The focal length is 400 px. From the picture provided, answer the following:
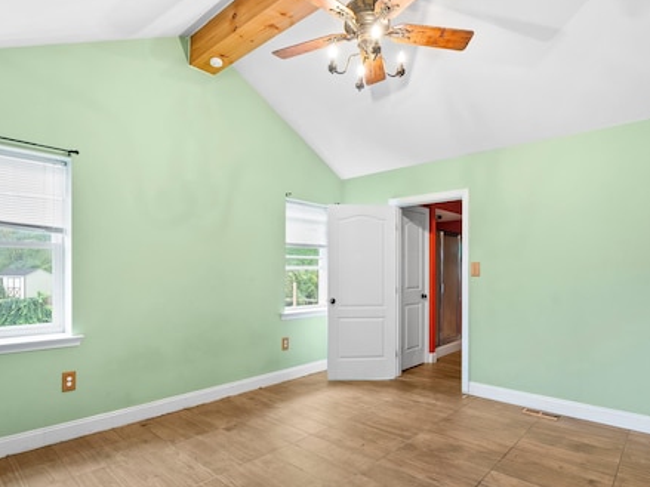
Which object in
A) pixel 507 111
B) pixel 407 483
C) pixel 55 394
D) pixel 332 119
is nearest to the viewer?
pixel 407 483

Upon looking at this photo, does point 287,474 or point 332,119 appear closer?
point 287,474

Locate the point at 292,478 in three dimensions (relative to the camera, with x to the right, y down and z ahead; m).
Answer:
(-0.19, 1.39, 2.24)

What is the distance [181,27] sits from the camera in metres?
3.36

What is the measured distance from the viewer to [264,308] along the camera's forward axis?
4.10 metres

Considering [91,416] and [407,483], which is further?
[91,416]

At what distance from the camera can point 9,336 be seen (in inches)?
105

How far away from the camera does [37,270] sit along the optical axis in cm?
283

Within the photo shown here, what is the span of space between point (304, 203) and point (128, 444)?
116 inches

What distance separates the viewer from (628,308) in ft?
10.0

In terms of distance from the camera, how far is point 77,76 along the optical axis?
9.83 feet

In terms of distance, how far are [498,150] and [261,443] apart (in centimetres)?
330

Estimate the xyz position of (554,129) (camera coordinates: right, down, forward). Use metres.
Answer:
(1.96, -0.96, 3.44)

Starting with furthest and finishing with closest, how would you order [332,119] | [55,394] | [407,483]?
[332,119] > [55,394] > [407,483]

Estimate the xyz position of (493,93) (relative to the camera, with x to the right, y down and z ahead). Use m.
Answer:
(1.39, -1.22, 3.34)

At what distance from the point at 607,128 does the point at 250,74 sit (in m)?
3.19

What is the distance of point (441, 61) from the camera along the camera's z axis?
3.21 meters

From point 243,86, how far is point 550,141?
2.92m

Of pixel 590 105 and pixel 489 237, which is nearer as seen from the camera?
pixel 590 105

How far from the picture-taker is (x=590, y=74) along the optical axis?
9.61 ft

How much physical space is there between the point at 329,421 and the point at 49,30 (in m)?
3.38

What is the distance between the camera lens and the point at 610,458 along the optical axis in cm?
250

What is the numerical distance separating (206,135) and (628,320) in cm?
387
